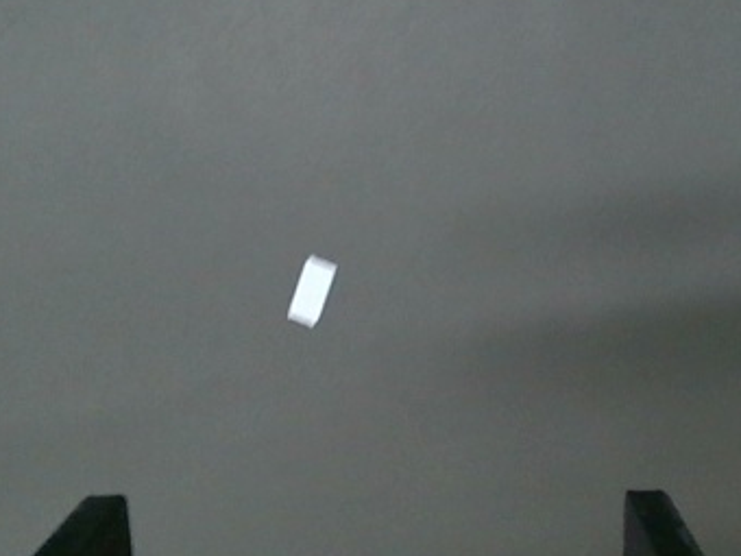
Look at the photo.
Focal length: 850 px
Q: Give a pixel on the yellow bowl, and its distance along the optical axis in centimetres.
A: This photo doesn't show any yellow bowl.
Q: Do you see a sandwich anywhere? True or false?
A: False
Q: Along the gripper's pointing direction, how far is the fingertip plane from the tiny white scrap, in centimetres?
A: 33 cm
